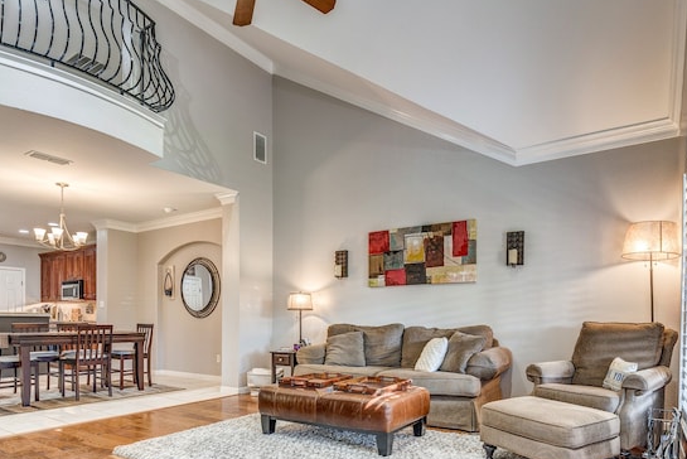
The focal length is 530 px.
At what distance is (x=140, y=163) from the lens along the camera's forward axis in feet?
18.0

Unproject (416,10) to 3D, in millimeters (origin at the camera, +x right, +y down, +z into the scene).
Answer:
(534, -1596, 3799)

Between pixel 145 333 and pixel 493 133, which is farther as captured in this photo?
pixel 145 333

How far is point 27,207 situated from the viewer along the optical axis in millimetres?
7678

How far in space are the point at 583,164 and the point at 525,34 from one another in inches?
75.7

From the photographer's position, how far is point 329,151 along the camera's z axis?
7.13 meters

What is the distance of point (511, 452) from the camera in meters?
3.55

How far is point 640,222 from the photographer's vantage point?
4285 mm

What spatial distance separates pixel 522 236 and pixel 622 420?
7.13 ft

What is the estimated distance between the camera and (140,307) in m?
9.30

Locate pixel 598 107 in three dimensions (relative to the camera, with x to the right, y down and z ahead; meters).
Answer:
(2.15, -1.03, 4.36)

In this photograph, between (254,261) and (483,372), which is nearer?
(483,372)

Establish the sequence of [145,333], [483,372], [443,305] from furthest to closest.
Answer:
[145,333] → [443,305] → [483,372]

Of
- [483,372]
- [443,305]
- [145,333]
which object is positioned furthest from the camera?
[145,333]

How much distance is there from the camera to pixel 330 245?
7020mm

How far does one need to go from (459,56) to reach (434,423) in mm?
3179

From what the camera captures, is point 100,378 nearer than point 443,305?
No

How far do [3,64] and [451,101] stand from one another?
3.49m

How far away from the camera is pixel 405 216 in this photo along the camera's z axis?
6325mm

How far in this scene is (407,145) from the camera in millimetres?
6320

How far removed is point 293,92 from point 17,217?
4.81 metres

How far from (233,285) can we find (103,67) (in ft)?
10.5

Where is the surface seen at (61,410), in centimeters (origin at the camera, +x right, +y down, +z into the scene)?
(-300, 192, 576)
